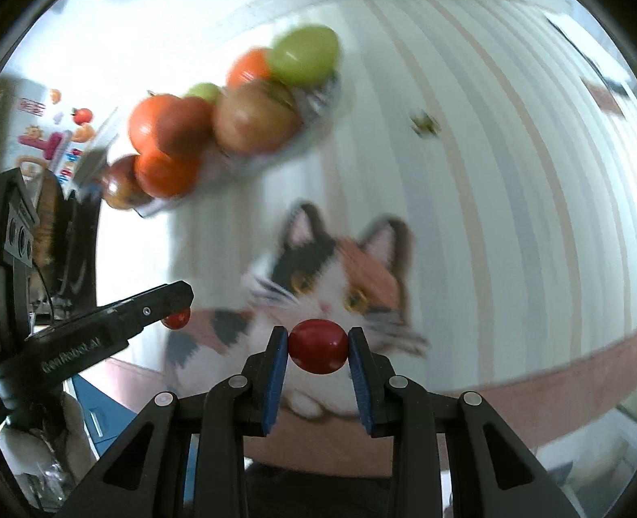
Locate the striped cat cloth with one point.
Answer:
(501, 197)

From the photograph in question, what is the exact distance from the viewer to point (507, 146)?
14.5 cm

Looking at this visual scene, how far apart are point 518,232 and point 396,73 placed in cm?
17.6

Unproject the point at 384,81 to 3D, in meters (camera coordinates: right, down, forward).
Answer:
(0.062, -0.166, 0.185)

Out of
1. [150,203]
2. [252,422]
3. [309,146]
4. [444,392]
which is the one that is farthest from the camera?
[150,203]

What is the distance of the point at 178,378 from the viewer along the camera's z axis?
23.5 cm

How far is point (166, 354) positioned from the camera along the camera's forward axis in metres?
0.24

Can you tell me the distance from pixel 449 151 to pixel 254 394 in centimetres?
19.9

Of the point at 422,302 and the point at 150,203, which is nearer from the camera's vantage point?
the point at 422,302

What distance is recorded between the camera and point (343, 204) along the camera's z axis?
188 millimetres

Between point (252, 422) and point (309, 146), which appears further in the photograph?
point (309, 146)

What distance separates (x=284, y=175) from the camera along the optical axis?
208 millimetres

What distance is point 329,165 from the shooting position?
195mm

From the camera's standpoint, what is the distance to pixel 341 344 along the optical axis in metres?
0.11

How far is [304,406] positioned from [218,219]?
7.40 inches

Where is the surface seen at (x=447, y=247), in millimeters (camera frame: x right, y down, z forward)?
(91, -9, 159)

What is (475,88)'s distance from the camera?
0.15 meters

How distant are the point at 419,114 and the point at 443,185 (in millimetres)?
67
